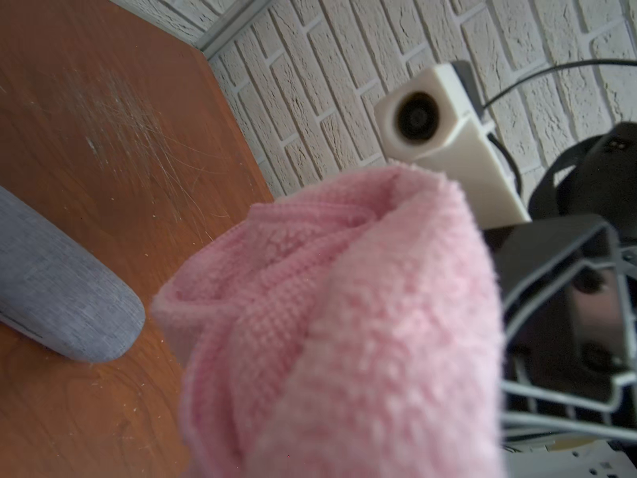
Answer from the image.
Input: How far back from the lens is the blue-grey case seen at x=26, y=269? Use a full sentence.
Output: Along the camera's viewing axis, the blue-grey case seen at x=26, y=269 is 14.9 centimeters out.
Input: What is the depth value of the point at x=546, y=81? Use a full sentence.
Output: The depth of the point at x=546, y=81 is 47.4 centimeters.
Input: How much distance separates the camera from the point at x=477, y=32? Use a full sentence.
Output: In camera coordinates, the point at x=477, y=32 has a depth of 47.2 centimeters.
